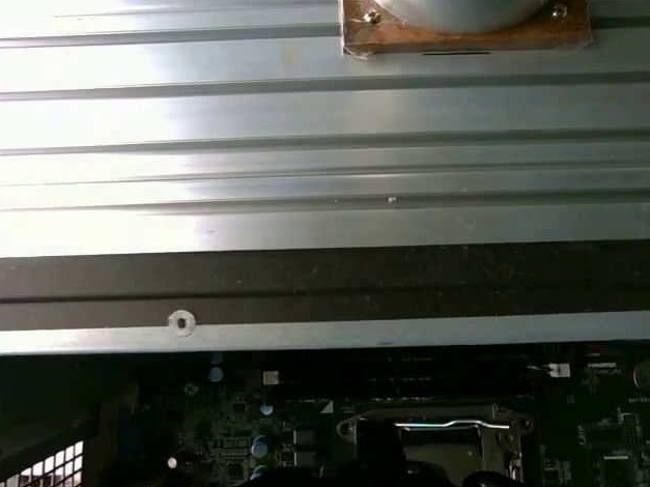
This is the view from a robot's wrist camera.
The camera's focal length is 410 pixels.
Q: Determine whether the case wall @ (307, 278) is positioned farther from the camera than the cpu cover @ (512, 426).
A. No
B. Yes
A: A. No
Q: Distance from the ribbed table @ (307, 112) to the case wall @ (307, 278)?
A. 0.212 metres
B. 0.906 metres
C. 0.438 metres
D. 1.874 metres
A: A. 0.212 metres
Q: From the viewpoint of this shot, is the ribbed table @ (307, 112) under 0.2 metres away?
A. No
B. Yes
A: A. No
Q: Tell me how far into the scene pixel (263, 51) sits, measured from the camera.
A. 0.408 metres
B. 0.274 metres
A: B. 0.274 metres
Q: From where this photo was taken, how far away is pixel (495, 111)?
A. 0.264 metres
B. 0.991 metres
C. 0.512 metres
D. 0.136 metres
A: A. 0.264 metres
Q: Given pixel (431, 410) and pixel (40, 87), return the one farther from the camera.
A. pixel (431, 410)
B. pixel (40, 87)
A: B. pixel (40, 87)
